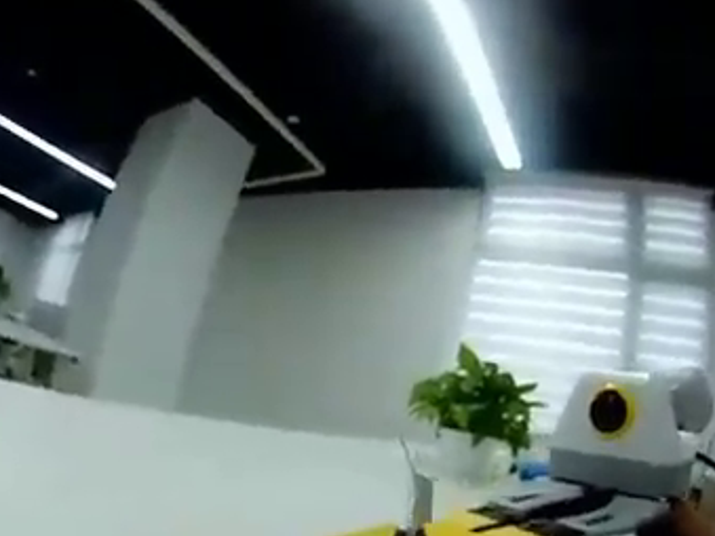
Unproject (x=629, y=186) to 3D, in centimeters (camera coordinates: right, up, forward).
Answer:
(175.9, 58.7, 251.9)

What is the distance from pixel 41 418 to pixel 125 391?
7.034 ft

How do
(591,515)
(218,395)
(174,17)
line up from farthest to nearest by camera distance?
(218,395), (174,17), (591,515)

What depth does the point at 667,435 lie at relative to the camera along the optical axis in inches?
6.44

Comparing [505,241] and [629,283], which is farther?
[505,241]

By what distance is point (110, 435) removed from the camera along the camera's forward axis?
56.1 cm

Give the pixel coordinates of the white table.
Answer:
(3,507)

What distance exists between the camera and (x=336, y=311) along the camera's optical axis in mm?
3099

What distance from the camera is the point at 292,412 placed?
2944 millimetres

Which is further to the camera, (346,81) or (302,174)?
(302,174)

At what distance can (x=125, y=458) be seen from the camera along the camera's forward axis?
0.473 m

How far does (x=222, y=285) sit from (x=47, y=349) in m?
1.889

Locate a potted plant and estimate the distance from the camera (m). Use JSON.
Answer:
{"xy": [471, 402], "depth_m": 1.109}

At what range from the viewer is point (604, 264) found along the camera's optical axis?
242.4 cm

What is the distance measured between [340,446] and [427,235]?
2.024m

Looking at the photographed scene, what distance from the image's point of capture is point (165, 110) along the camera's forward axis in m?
2.861

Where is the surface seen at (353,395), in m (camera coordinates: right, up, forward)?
(-0.034, -0.820, 2.806)

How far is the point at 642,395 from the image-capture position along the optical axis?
0.184 metres

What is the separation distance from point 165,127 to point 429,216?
1935 mm
